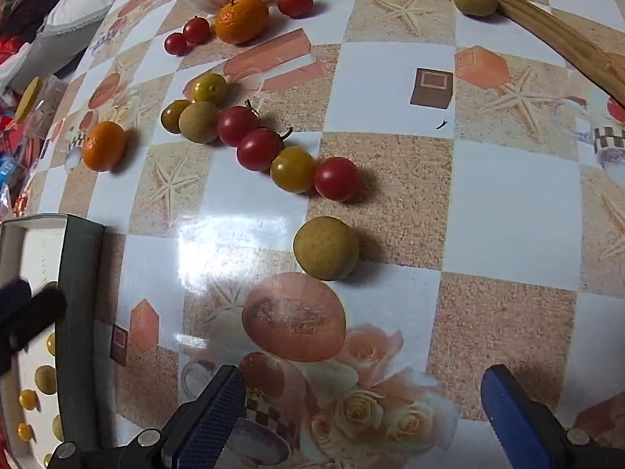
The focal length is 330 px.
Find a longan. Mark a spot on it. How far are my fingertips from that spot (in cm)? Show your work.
Where the fingertips would meet: pixel (364, 371), depth ≈ 12.9 cm
Longan: pixel (326, 248), depth ≈ 12.9 cm
Forward = object depth - fingertip depth = 12.9 - 12.9 = 0.0 cm
Right of the fingertips ≈ -1.5 cm
Down from the fingertips ≈ -4.9 cm
Straight-line distance = √(forward² + right² + down²) = √(0.0² + (-1.5)² + (-4.9)²) = 5.1 cm
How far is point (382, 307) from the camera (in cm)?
14.5
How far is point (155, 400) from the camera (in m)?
0.168
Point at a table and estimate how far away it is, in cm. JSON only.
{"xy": [504, 236], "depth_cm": 13.7}
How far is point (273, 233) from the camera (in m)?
0.158
